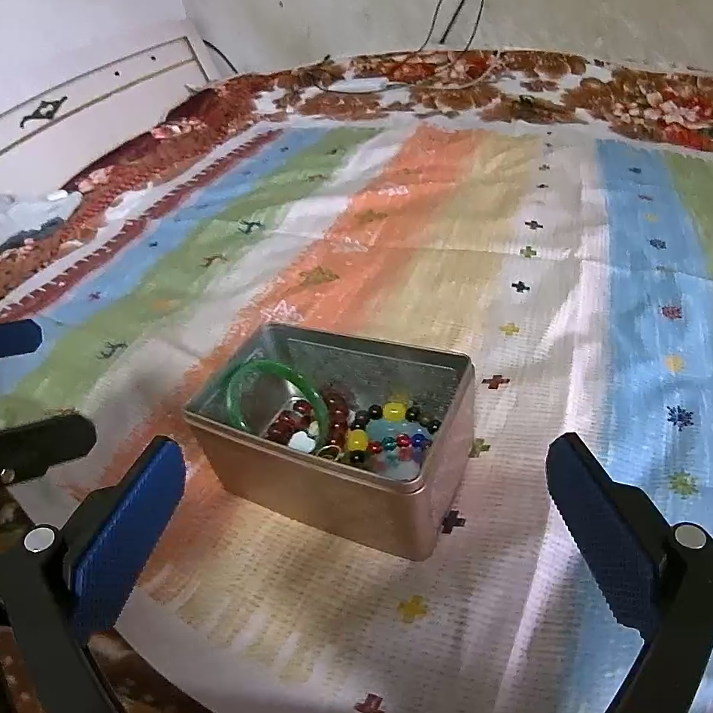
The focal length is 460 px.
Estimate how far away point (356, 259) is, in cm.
47.7
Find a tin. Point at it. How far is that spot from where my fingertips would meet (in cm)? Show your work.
Where the fingertips would meet: at (376, 445), depth ≈ 12.9 cm
Tin: at (344, 502), depth ≈ 21.0 cm
Forward = object depth - fingertip depth = 21.0 - 12.9 = 8.1 cm
Right of the fingertips ≈ -1.5 cm
Down from the fingertips ≈ 5.2 cm
Total distance = sqrt(forward^2 + right^2 + down^2) = sqrt(8.1^2 + (-1.5)^2 + 5.2^2) = 9.7 cm
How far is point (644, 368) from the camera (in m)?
0.31
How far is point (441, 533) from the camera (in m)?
0.23
